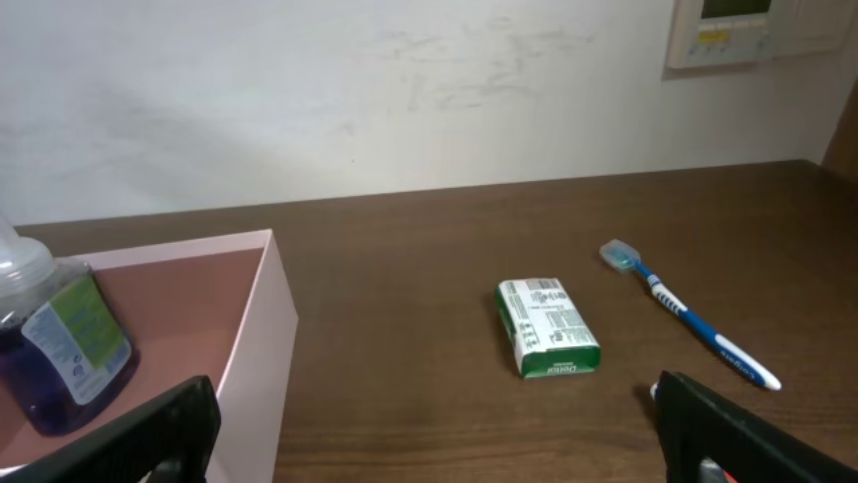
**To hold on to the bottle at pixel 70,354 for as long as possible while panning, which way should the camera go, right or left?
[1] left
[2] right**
[1] left

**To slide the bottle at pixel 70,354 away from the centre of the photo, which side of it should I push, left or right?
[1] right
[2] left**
[1] right

